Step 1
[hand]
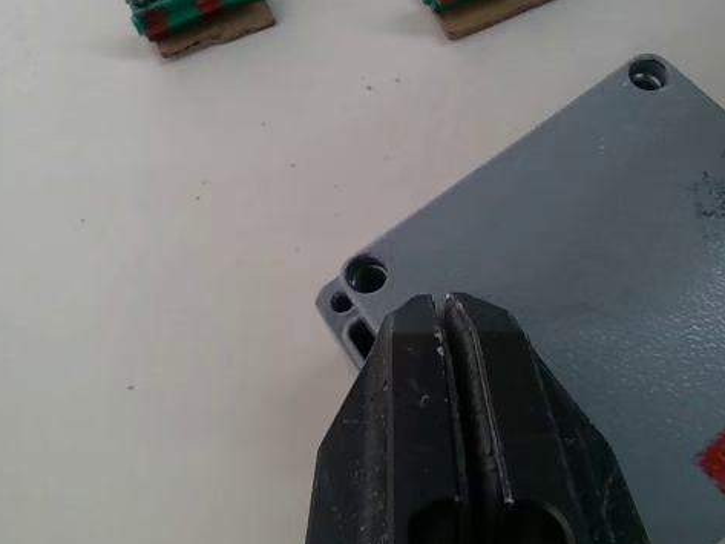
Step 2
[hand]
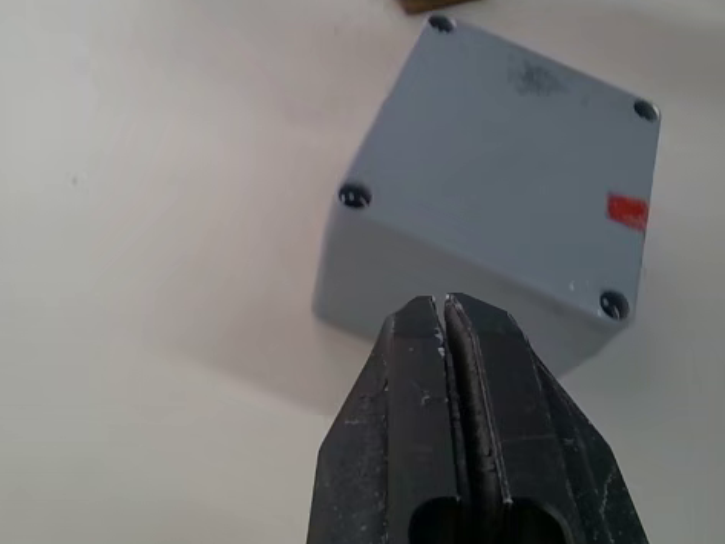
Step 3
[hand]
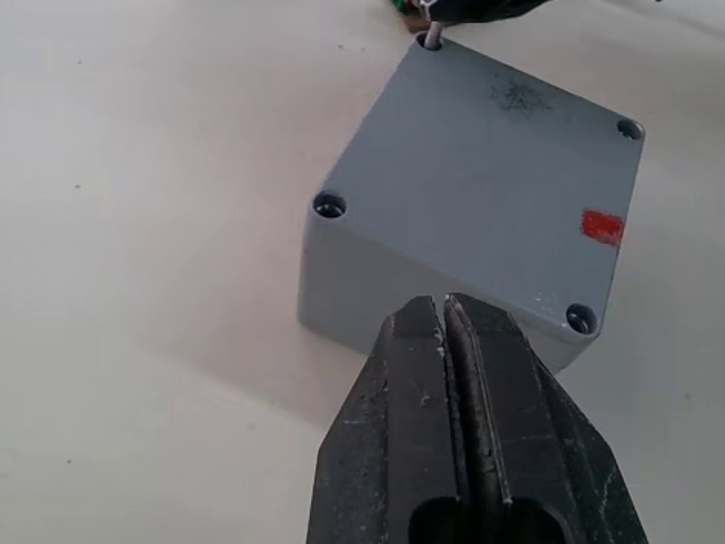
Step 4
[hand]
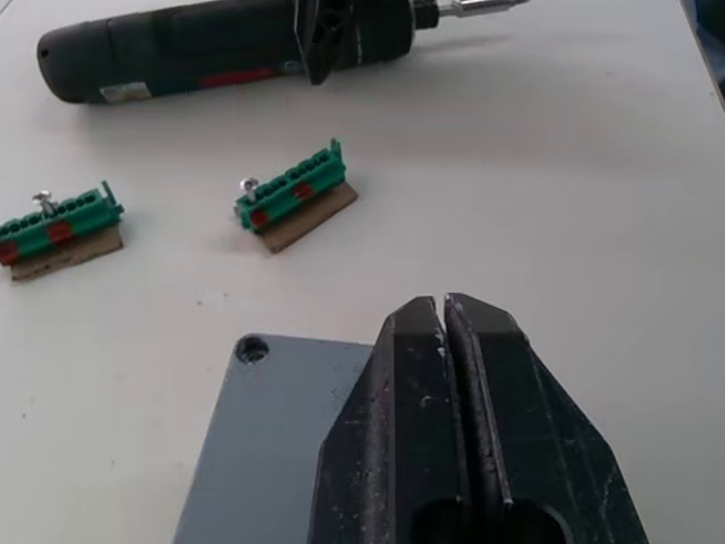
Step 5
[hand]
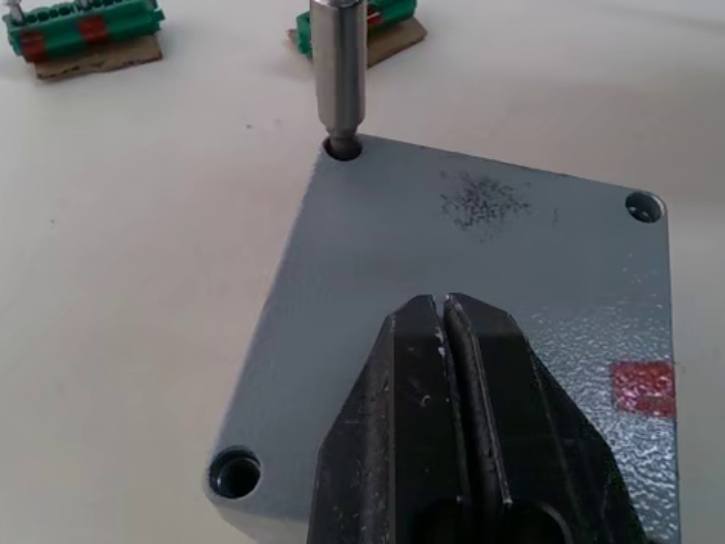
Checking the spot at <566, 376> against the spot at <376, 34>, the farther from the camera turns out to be the spot at <376, 34>.
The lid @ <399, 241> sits 11 centimeters from the camera.
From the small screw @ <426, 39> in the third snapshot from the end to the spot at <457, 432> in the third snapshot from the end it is 13 centimeters.
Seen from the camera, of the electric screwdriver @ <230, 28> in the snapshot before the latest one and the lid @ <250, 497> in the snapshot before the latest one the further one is the electric screwdriver.
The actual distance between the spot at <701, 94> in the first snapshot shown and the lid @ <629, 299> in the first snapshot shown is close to 4 centimeters.
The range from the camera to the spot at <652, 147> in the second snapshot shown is 16 centimeters.
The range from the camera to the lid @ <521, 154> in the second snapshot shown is 15 centimeters.
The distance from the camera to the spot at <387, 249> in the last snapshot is 11 centimeters.
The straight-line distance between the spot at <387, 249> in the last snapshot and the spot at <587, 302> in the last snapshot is 4 centimeters.
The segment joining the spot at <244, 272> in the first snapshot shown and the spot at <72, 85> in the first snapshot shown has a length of 9 centimeters.
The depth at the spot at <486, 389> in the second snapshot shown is 7 centimeters.
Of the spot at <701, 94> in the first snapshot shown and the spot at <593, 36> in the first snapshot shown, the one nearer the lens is the spot at <701, 94> in the first snapshot shown.
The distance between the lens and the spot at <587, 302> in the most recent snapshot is 11 centimeters.
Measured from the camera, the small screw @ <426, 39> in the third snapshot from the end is 17 centimeters away.
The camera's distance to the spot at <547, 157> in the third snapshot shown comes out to 16 centimeters.
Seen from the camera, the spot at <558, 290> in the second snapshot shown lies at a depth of 13 centimeters.
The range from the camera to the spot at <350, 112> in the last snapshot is 11 centimeters.
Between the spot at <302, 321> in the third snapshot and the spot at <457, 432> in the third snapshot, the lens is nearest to the spot at <457, 432> in the third snapshot.
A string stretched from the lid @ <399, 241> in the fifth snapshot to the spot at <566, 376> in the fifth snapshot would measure 4 centimeters.
